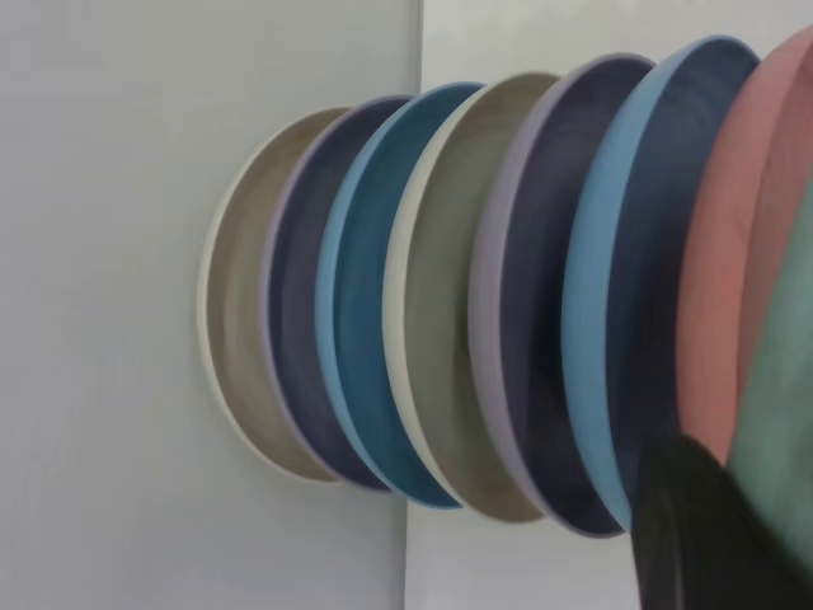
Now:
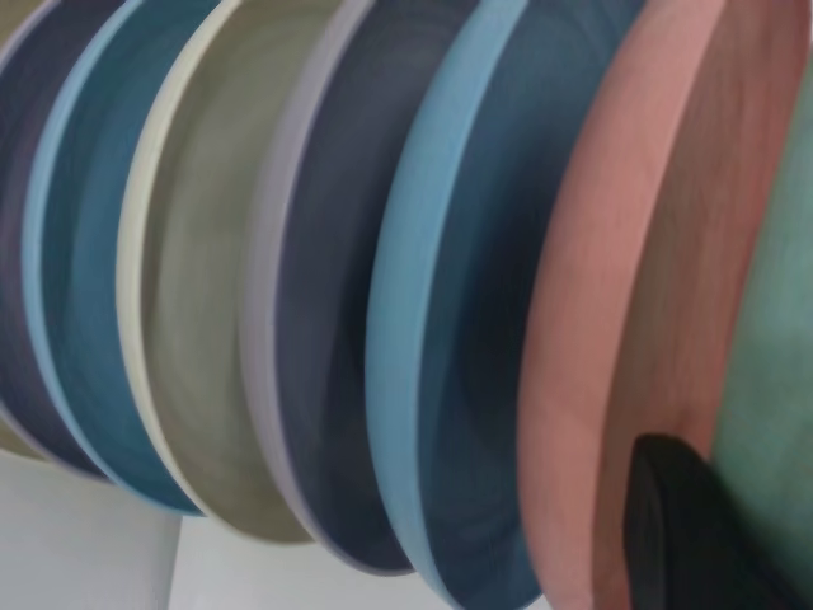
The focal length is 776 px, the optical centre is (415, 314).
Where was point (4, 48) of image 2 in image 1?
[282, 195]
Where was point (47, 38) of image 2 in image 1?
[306, 182]
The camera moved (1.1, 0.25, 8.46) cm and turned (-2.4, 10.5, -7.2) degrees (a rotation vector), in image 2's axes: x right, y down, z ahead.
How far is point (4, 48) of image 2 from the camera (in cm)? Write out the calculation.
In image 1: (282, 195)
Lens distortion: small
Without the rotation = (282, 195) rotated by (2.4, -10.5, 7.2) degrees = (147, 129)
Shift in x = 147 - 4 = 143 px
Pixels from centre = 147 - 415 = -268 px
Depth = (focal length × move right - pixels from centre × move ahead) / shift = (776 × 1.1 - (-268) × 8.46) / 143 = (853.6 - (-2267.28)) / 143 = 3120.88 / 143 = 21.8 cm
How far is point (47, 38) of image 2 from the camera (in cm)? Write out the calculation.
In image 1: (306, 182)
Lens distortion: small
Without the rotation = (306, 182) rotated by (2.4, -10.5, 7.2) degrees = (175, 119)
Shift in x = 175 - 47 = 128 px
Pixels from centre = 175 - 415 = -240 px
Depth = (focal length × move right - pixels from centre × move ahead) / shift = (776 × 1.1 - (-240) × 8.46) / 128 = (853.6 - (-2030.4)) / 128 = 2884 / 128 = 22.5 cm
